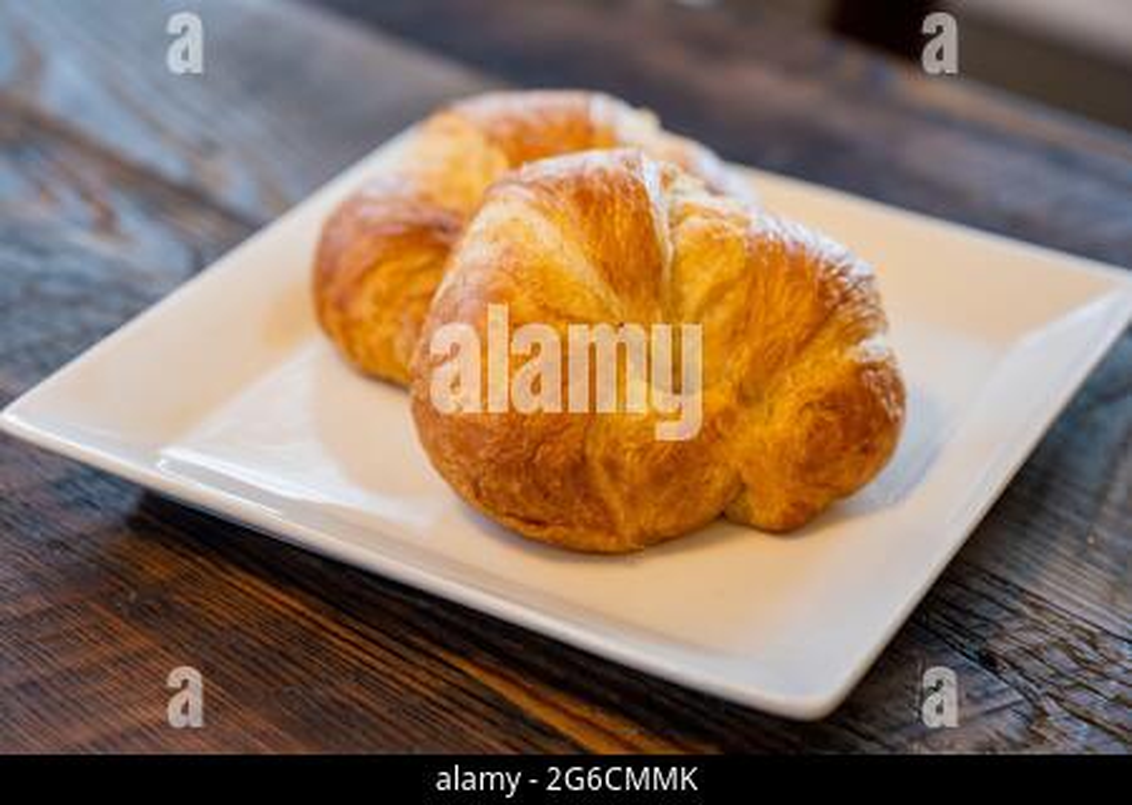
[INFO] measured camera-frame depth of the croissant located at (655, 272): 556 mm.
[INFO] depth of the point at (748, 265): 558 mm.
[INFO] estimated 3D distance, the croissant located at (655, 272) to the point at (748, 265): 23 mm.
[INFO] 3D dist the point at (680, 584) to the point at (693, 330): 63 mm.
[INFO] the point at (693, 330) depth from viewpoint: 557 mm.
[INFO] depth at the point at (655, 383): 554 mm.
